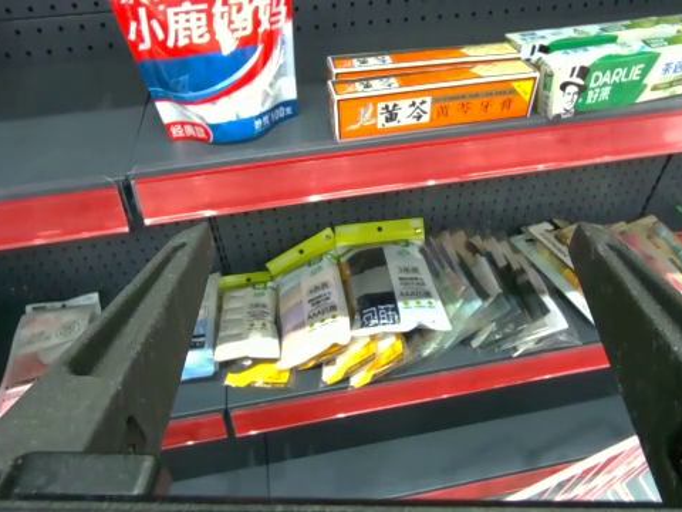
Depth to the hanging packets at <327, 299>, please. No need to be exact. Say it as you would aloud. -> Twenty-nine inches.
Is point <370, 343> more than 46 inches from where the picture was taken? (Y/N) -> N.
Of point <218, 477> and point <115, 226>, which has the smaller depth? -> Point <115, 226>.
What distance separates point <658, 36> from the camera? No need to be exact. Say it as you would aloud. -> Eighteen inches.
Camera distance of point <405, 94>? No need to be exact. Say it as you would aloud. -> Sixteen inches.
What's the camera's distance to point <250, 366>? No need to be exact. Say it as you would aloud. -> Thirty inches.
